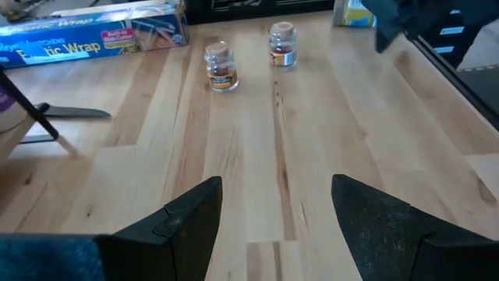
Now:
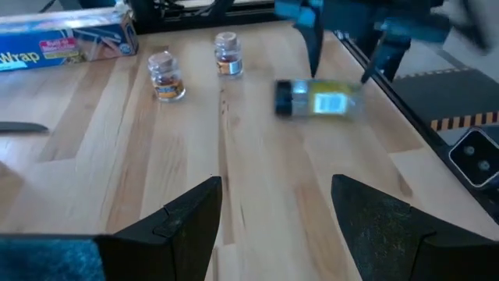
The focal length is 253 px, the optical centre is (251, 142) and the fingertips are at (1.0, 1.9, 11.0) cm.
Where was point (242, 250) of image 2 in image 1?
[304, 248]
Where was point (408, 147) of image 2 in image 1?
[488, 150]
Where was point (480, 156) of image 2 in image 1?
out of view
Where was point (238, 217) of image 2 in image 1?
[300, 214]
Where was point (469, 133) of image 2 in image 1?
out of view
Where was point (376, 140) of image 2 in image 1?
[448, 140]
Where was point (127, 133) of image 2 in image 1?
[183, 123]
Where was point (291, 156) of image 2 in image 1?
[352, 153]
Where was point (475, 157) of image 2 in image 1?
out of view
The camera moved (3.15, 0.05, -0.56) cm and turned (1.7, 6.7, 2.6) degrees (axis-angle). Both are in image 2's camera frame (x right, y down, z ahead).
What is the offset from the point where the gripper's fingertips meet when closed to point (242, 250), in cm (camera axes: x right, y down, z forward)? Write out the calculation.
Match in image 1: (304, 248)
Lens distortion: small
Corrected for the turn = (304, 248) rotated by (-1.7, -6.7, -2.6) degrees = (279, 253)
Shift in x = 279 - 242 = 37 px
Pixels from centre = 279 - 251 = 28 px
Depth = (focal length * move right - pixels from centre * move ahead) / shift = (253 * 3.15 - 28 * (-0.56)) / 37 = (796.95 - (-15.68)) / 37 = 812.63 / 37 = 22.0 cm
Right of the camera = (x - centre x) * depth / focal length = (242 - 251) * 22.0 / 253 = -0.8 cm
Down from the camera = (y - centre y) * depth / focal length = (250 - 142) * 22.0 / 253 = 9.4 cm
From the fingertips = (right, down, depth) - fingertips = (-0.8, 9.4, 22.0) - (1.0, 1.9, 11.0) = (-1.8, 7.5, 11.0) cm
Between the fingers? no
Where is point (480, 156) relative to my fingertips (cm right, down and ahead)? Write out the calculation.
Match in image 1: out of view, so can't triangulate
Estimated depth ~ 22.4 cm
Right of the camera ~ 20.6 cm
Down from the camera ~ 1.2 cm
From the fingertips = (right, down, depth) - fingertips = (20.6, 1.2, 22.4) - (1.0, 1.9, 11.0) = (19.6, -0.7, 11.4) cm
Between the fingers? no
